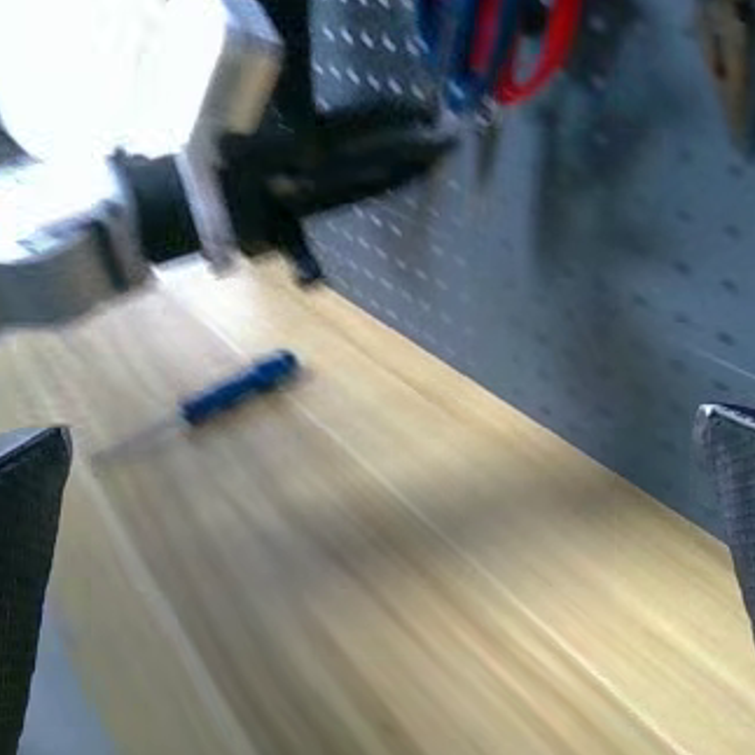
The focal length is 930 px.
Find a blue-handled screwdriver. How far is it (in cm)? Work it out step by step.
Location: (276, 368)
Endpoints: (97, 460), (296, 360)
Apparent span = √((296 - 97)² + (460 - 360)²) = 223 px
Actual span ≈ 15.1 cm
Depth = focal length × actual span / apparent span = 930 × 15.1 / 223 = 63.0 cm
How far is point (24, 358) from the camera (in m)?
0.75
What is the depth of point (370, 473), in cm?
52.6
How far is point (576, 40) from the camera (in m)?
0.38
